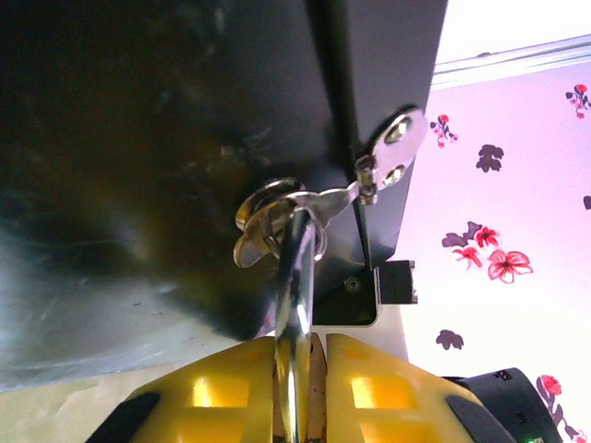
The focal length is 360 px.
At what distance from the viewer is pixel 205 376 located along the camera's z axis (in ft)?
0.232

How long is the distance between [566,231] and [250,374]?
709 mm

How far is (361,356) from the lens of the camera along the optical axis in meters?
0.079

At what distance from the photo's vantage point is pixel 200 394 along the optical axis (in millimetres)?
70

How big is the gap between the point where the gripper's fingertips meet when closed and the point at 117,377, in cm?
15.8

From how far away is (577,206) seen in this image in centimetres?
61.3

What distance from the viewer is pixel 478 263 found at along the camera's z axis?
61.9 cm

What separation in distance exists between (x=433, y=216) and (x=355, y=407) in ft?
2.119

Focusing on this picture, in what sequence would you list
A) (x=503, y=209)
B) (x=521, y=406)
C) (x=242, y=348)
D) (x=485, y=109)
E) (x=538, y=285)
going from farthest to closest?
(x=485, y=109) → (x=503, y=209) → (x=538, y=285) → (x=521, y=406) → (x=242, y=348)

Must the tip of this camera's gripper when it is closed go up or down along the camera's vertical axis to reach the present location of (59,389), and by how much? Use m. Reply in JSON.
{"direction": "down", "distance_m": 0.048}

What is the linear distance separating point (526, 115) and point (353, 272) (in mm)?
676

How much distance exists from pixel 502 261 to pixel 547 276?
0.227 ft

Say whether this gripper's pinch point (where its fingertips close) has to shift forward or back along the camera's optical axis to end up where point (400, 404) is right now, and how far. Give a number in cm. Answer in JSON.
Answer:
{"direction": "back", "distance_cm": 2.5}

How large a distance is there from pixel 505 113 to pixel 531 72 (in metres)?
0.105

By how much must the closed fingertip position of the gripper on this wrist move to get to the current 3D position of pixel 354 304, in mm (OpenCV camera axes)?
(29, 12, 89)

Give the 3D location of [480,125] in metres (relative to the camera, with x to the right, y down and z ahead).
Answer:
(0.353, -0.182, 0.688)

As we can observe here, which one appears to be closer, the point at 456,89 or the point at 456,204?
the point at 456,204

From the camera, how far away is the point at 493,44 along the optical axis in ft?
2.195

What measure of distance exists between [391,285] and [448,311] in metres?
0.481

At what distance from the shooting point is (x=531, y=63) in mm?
688

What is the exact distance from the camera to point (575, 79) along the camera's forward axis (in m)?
0.674

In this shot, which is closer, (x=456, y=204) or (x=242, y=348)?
(x=242, y=348)

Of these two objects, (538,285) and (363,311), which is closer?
(363,311)

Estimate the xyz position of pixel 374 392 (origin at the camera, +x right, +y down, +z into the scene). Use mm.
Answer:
(15, 33, 70)

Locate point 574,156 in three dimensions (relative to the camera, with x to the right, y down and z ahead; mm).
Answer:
(495, -115, 636)

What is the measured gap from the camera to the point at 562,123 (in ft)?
2.156

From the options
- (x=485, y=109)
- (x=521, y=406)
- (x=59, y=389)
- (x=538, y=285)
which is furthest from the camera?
(x=485, y=109)
